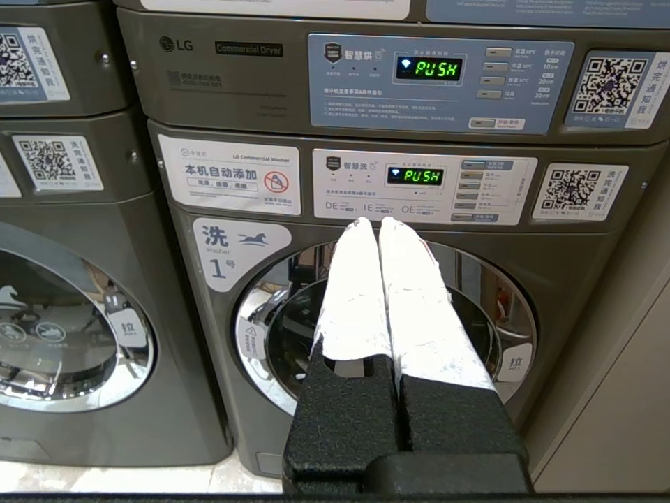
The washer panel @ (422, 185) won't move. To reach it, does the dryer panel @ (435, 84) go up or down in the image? down
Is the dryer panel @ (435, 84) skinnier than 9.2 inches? yes
